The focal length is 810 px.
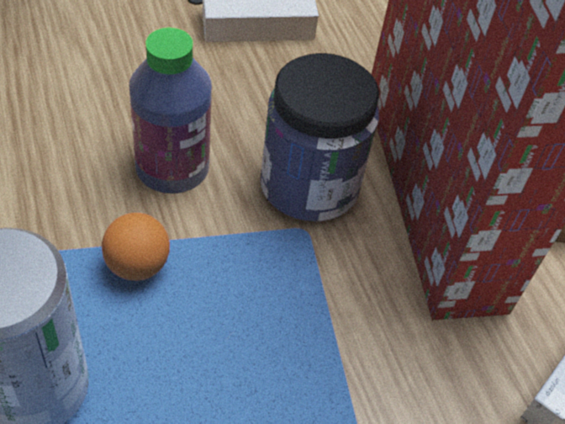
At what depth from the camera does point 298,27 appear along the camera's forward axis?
2.276 ft

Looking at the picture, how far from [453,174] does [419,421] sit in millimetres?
151

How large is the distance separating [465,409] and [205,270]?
18.9 centimetres

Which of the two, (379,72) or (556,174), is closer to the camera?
(556,174)

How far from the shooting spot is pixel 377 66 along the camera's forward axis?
0.638 m

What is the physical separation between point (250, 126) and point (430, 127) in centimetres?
16.5

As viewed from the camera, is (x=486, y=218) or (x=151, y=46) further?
(x=151, y=46)

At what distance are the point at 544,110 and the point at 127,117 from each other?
34.5cm

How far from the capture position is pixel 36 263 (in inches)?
15.70

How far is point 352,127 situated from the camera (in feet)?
1.685

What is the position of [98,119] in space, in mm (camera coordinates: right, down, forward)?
(-143, -72, 629)

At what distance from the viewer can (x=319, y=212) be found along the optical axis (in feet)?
1.876

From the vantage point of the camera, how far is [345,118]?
51.0 centimetres

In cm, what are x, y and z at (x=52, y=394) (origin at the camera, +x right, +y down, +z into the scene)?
(-12.5, 10.0, 43.9)

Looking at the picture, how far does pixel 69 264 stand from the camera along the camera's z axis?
544 millimetres

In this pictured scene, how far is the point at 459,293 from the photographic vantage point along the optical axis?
1.705 feet

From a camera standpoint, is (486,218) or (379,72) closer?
(486,218)
